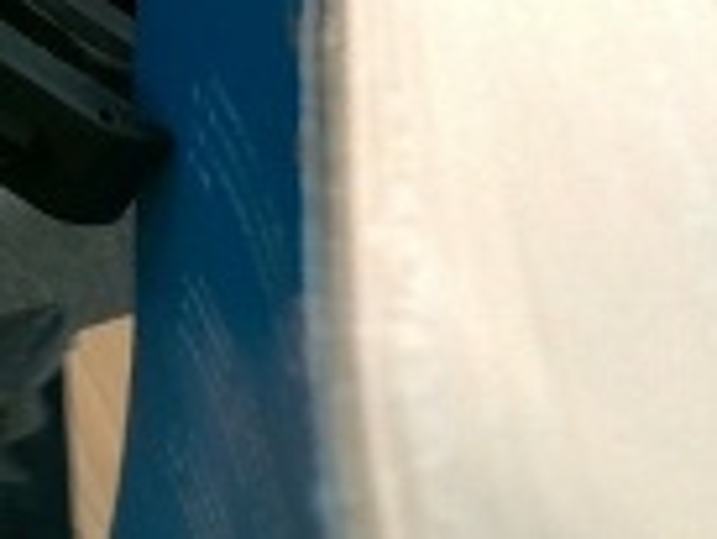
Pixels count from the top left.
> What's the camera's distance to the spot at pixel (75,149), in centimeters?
18.4 cm
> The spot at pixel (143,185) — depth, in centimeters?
19.9 cm
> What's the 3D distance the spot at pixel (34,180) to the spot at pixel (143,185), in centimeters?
1.9 cm
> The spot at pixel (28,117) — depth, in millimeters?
183 mm
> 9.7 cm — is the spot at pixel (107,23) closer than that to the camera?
no
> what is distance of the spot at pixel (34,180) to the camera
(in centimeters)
19.0 cm
